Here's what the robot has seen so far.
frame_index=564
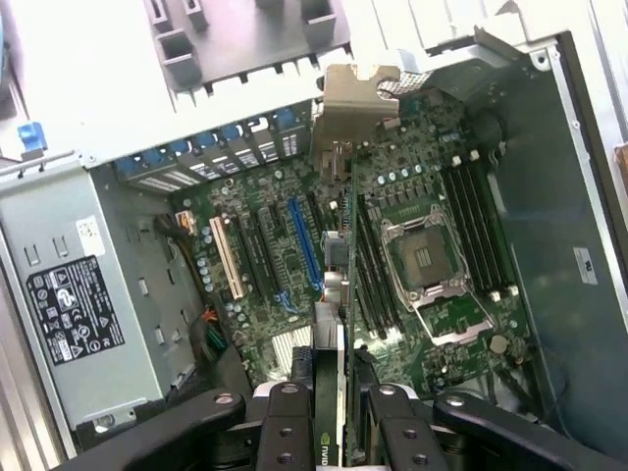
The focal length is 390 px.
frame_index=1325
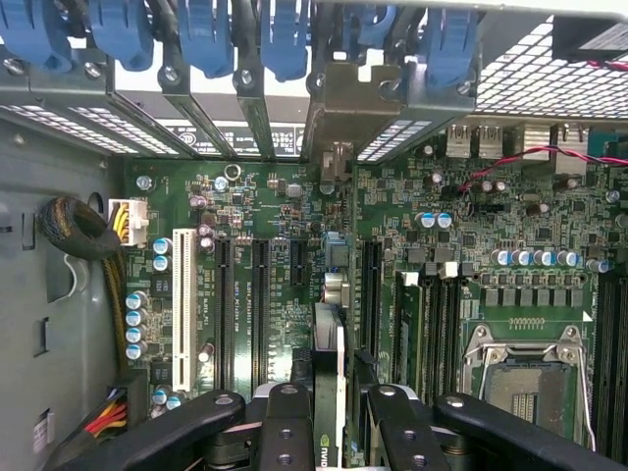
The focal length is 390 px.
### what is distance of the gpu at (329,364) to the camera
Around 13.2 centimeters

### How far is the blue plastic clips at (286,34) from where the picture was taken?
Around 9.2 centimeters

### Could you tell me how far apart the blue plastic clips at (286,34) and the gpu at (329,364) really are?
Around 10.1 centimeters

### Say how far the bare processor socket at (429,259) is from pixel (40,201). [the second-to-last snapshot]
Around 34.7 centimeters

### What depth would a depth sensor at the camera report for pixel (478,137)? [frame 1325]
Around 20.4 centimeters

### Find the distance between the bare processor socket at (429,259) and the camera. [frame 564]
Around 41.1 centimeters

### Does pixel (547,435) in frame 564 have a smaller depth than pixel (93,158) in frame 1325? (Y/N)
Y

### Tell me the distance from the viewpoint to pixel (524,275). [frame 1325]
Around 22.6 centimeters

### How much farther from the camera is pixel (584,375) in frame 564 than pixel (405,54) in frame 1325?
23.9 centimeters

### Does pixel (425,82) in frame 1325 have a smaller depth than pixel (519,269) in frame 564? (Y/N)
Y

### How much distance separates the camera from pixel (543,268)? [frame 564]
Around 36.3 centimeters

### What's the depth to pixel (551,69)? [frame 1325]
Around 12.8 centimeters

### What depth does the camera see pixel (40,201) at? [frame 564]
Around 25.7 centimeters

